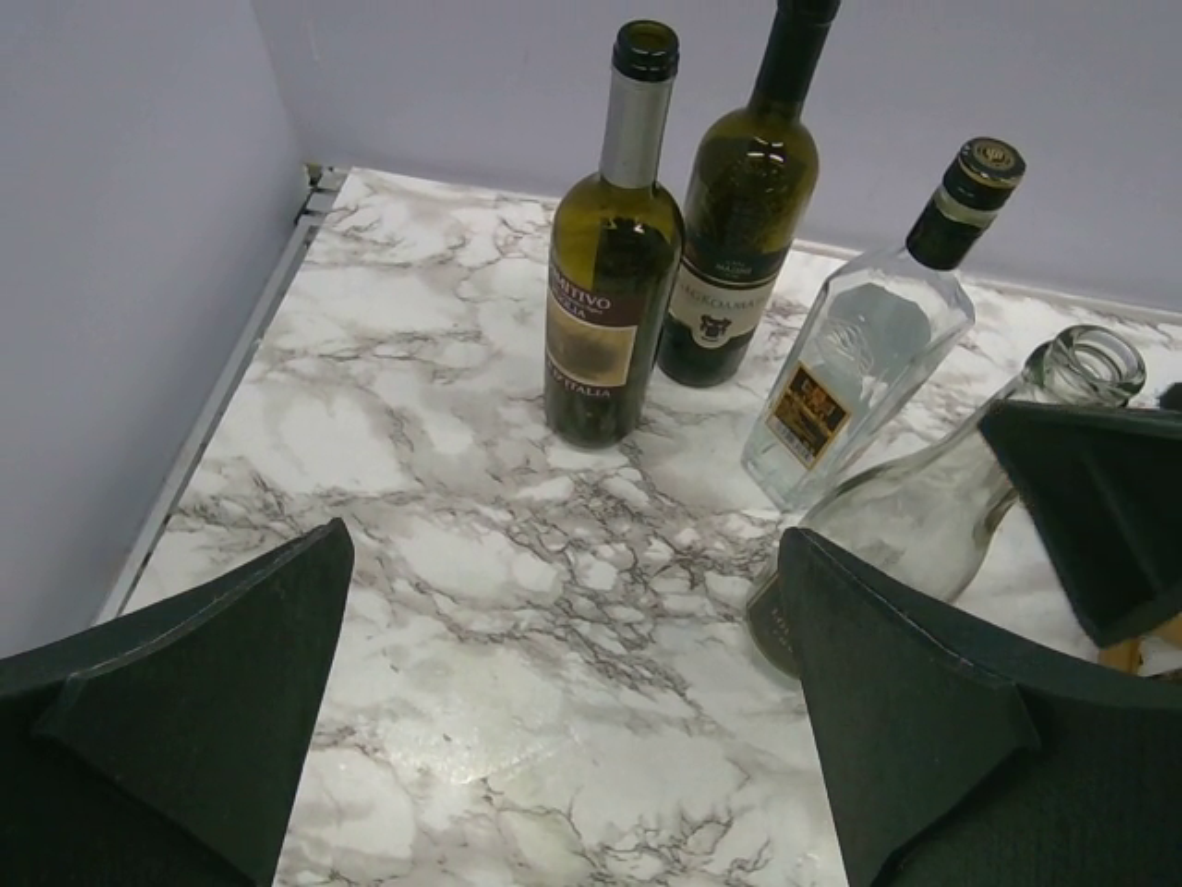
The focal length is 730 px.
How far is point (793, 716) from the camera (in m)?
0.456
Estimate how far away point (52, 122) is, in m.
0.392
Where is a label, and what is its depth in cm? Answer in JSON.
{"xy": [806, 420], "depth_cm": 44.8}
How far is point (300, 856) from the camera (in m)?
0.396
